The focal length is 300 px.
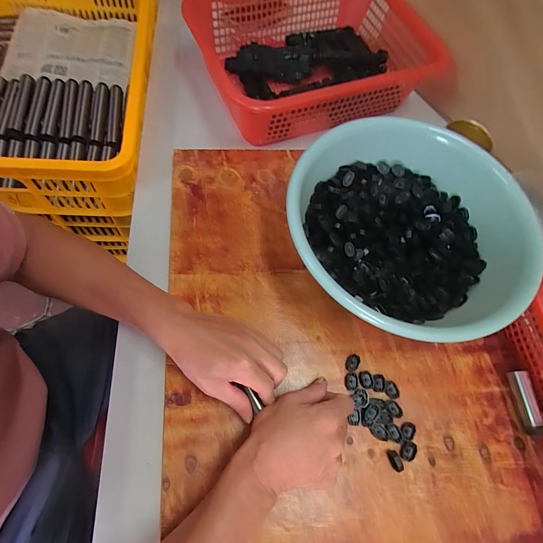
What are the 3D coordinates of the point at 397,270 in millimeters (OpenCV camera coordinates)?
(174, 1, 438)

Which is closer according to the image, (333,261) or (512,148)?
(333,261)

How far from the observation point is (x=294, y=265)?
441mm

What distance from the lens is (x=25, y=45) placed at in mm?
688

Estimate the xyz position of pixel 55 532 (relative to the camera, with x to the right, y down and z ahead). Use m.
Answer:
(-0.324, 0.390, 0.404)

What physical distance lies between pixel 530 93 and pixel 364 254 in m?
0.414

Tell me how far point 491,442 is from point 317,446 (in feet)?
0.791

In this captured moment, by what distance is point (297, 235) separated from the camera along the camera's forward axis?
1.133 ft

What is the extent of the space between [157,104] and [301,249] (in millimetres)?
493

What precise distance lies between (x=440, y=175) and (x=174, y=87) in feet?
1.647

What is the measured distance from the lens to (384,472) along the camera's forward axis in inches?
13.51

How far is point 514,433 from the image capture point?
381mm

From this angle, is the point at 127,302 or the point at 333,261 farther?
the point at 333,261

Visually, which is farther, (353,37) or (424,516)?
(353,37)

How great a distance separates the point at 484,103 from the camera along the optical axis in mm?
608

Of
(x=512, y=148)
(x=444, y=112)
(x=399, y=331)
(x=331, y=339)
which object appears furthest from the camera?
(x=444, y=112)

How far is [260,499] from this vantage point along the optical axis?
0.267 metres

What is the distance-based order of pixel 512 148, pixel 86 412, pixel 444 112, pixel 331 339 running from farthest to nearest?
pixel 444 112 → pixel 512 148 → pixel 86 412 → pixel 331 339

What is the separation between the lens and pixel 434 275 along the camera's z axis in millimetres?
423

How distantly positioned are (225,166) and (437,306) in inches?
14.61

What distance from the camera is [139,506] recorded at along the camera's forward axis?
313 mm

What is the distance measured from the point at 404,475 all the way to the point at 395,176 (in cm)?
39.6

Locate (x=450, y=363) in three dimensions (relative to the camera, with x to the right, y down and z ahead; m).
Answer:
(0.234, 0.123, 0.410)
